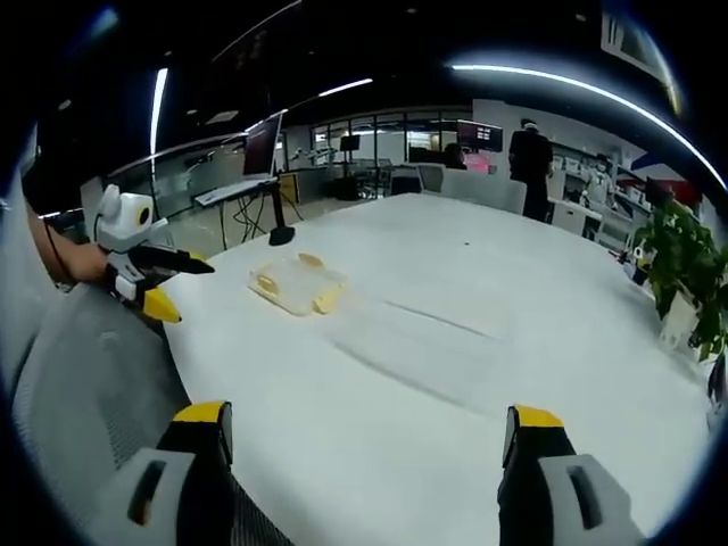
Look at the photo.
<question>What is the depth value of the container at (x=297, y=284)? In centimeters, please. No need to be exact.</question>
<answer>38</answer>
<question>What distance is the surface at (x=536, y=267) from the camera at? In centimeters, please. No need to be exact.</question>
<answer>42</answer>
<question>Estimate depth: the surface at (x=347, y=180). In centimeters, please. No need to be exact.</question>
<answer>416</answer>
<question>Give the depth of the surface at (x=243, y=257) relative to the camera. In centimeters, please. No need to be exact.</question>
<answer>50</answer>
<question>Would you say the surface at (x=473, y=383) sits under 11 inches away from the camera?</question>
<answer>Yes</answer>
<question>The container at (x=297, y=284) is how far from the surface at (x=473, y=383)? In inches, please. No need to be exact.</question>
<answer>12</answer>
